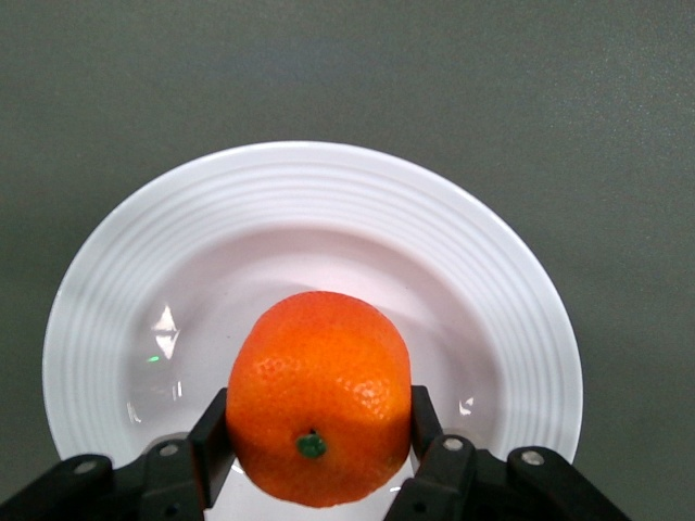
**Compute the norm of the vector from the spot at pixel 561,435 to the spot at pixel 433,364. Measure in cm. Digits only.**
5.7

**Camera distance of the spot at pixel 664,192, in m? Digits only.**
0.173

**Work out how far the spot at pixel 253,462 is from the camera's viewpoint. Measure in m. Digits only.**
0.135

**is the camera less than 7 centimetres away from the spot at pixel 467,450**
No

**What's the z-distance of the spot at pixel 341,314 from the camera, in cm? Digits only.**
14.8

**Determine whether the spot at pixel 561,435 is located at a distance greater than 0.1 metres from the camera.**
Yes

